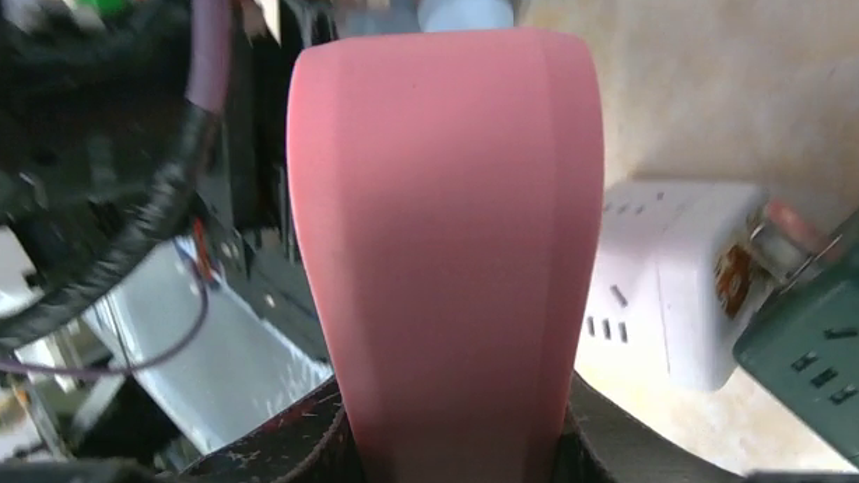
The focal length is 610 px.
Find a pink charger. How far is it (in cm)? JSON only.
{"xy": [444, 130], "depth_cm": 5.8}
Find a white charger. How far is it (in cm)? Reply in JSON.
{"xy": [679, 283], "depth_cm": 18.1}
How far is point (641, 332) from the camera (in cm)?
19.8
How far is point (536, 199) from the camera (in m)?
0.061
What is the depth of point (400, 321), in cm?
6.9
